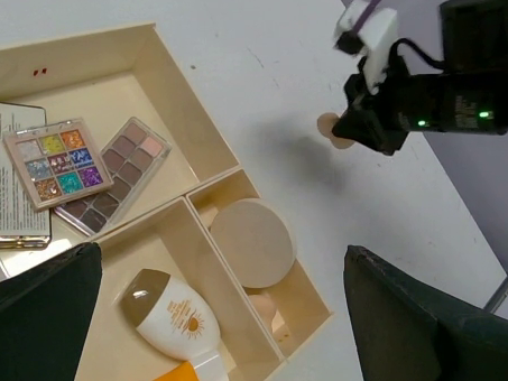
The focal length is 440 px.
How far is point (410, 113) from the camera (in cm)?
42.5
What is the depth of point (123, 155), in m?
0.429
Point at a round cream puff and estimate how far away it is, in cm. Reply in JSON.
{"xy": [250, 242], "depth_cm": 41.9}
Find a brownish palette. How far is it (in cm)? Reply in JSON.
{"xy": [122, 172], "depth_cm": 42.2}
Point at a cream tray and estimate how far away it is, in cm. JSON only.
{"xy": [187, 89], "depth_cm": 42.7}
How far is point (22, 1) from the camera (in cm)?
44.3
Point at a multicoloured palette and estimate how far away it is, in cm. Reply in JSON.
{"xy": [57, 160], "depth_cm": 38.0}
